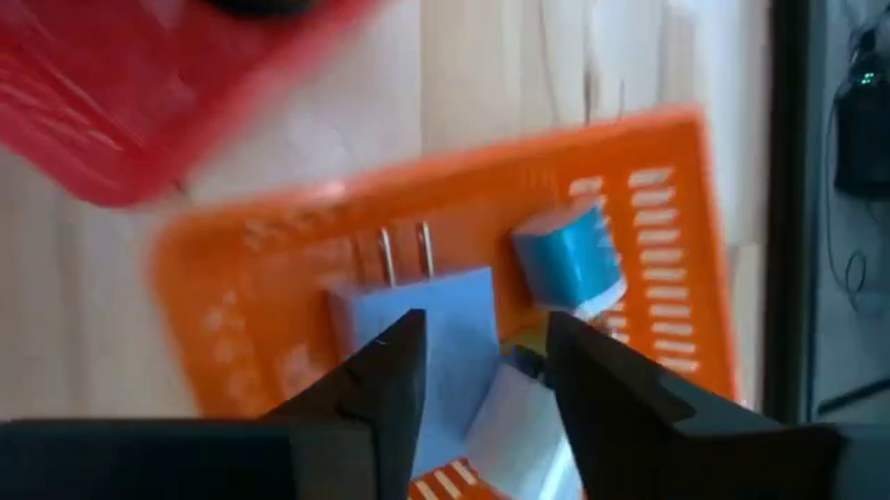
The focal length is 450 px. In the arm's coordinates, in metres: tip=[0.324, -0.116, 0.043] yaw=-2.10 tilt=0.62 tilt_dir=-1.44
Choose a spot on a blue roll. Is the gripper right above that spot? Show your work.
Blue roll: at (569, 256)
Where the gripper would land: (440, 316)
Offset right in the picture ~ 0.048 m
Offset up in the picture ~ 0.017 m
Picture right, in the arm's axes = (cos(yaw), sin(yaw)) = (cos(-2.10), sin(-2.10)) = (-0.505, -0.863)
Picture up, in the arm's axes = (-sin(yaw), cos(yaw)) = (0.863, -0.505)
Move = offset right * picture right + offset up * picture up = 0.048 * (-0.505, -0.863) + 0.017 * (0.863, -0.505) = (-0.010, -0.050) m
New position = tip + move = (0.324, -0.116) + (-0.010, -0.050) = (0.314, -0.166) m
Distance to move = sqrt((-0.010)**2 + (-0.050)**2) = 0.051 m
Lined up (within 0.02 m)? 0.051 >= 0.02, so no
